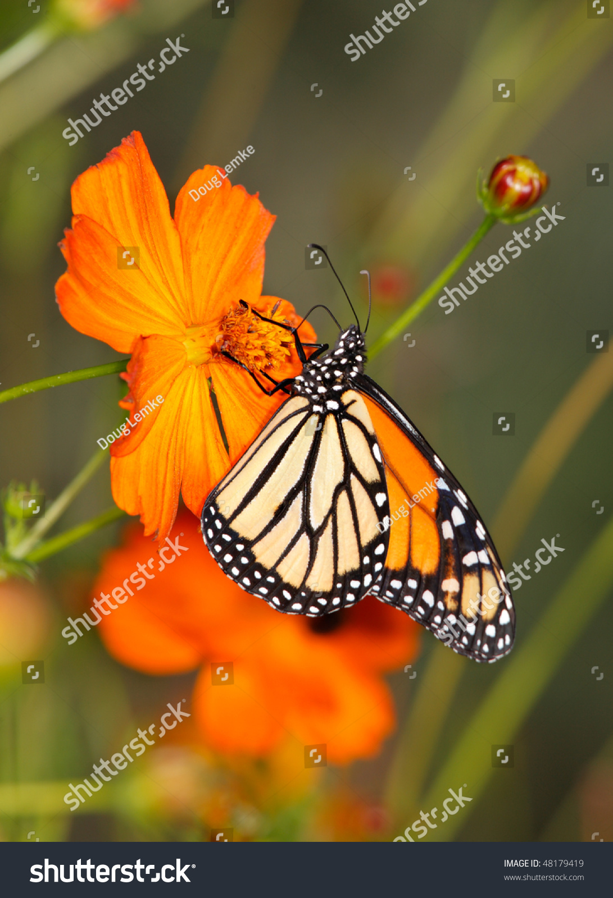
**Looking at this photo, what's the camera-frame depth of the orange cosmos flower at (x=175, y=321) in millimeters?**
151 millimeters.

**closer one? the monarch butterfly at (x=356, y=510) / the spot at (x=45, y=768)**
The monarch butterfly at (x=356, y=510) is the nearer one.

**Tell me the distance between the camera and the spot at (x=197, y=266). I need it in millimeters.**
Roughly 152 millimeters.

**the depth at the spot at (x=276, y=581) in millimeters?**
It's 165 millimeters away.

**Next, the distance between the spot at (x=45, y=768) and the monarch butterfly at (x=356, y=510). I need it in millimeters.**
It comes to 86 millimeters.

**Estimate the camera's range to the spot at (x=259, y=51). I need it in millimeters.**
The camera is 236 millimeters from the spot at (x=259, y=51).

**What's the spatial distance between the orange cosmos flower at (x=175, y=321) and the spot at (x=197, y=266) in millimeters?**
Estimated: 9 millimeters.

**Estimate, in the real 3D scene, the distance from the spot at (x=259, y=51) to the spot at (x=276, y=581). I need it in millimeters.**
136 millimeters or so.

